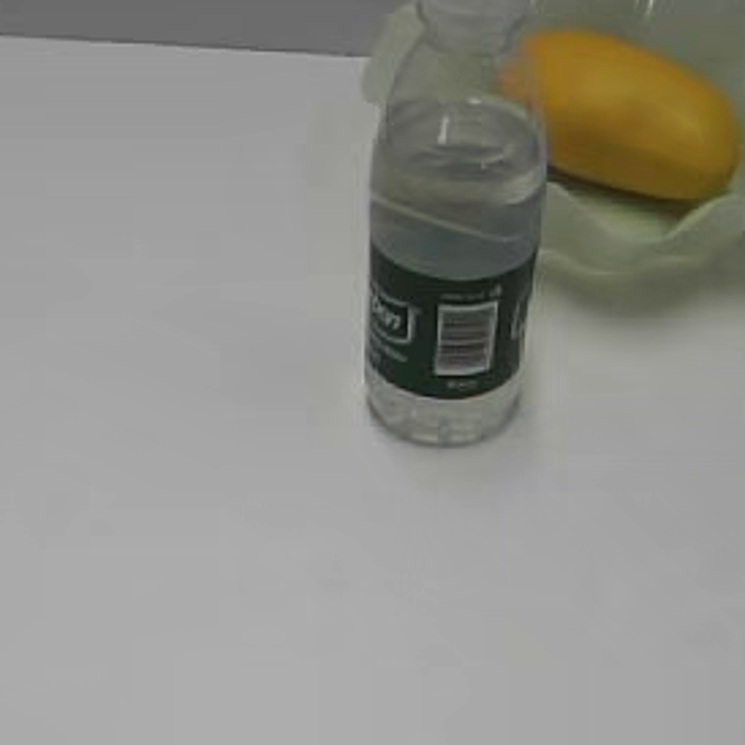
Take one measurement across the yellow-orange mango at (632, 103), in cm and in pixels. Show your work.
Real span: about 6.1 cm
Opposite edges: (609, 190), (647, 51)
Span in pixels = sqrt((647 - 609)^2 + (190 - 51)^2) = 144 px
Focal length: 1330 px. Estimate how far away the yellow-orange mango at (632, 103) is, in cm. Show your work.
Depth = focal length * real span / span in pixels = 1330 * 6.1 / 144 = 56.3 cm
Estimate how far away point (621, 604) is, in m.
0.456
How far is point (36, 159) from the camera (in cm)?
61.9
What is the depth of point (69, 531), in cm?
46.8
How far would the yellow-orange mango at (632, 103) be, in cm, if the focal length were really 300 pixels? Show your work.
Depth = focal length * real span / span in pixels = 300 * 6.1 / 144 = 12.7 cm
